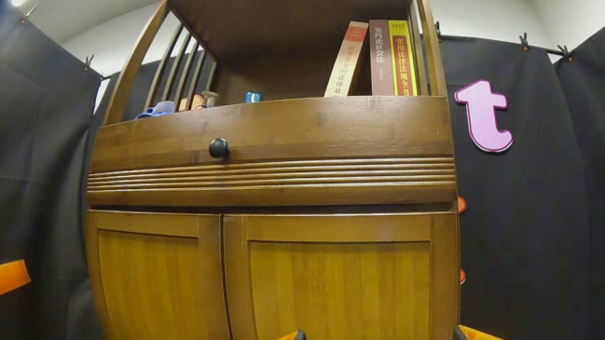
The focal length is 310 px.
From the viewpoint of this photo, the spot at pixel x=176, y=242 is 369 millimetres away.
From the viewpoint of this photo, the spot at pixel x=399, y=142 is 339 millimetres away.
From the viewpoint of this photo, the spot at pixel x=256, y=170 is 365 millimetres away.
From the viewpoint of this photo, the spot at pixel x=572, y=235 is 633 millimetres away.
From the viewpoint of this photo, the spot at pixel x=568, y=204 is 668 millimetres away.
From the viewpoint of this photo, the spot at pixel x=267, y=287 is 332 millimetres away.
